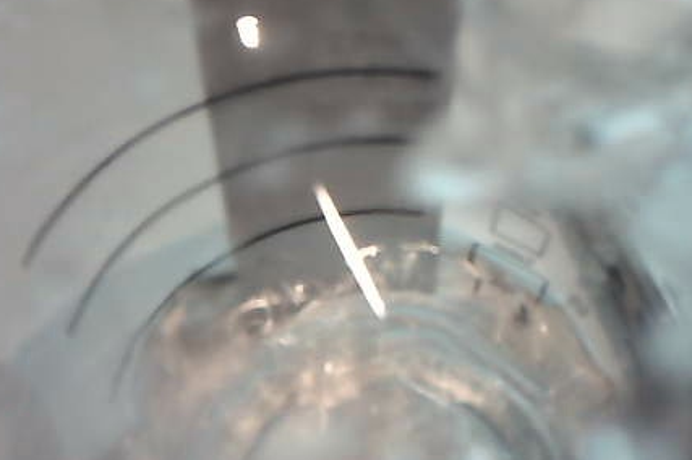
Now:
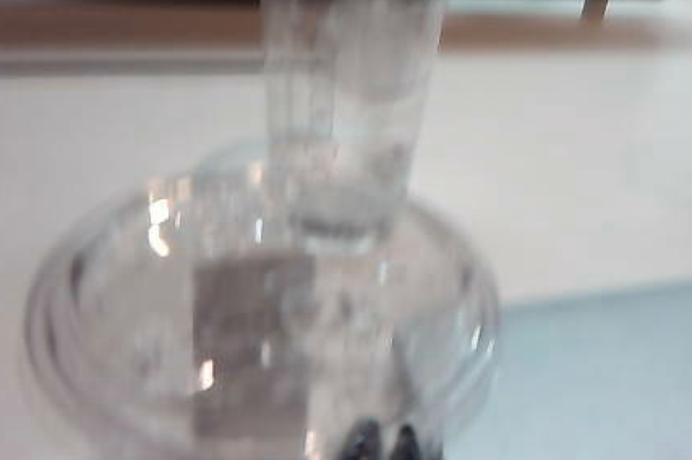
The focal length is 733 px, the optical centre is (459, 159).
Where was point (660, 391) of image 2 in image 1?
out of view
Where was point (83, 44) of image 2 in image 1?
out of view
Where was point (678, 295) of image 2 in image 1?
out of view
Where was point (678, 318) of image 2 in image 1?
out of view
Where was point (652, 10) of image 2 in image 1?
out of view
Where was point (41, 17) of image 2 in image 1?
out of view
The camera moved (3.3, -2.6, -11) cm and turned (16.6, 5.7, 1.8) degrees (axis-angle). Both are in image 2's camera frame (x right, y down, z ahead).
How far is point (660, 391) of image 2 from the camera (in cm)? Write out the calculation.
Same point in image 1: out of view, so can't triangulate
Estimated depth: about 27.2 cm
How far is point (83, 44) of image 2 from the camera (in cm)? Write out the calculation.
Same point in image 1: out of view, so can't triangulate
Estimated depth: about 53.7 cm
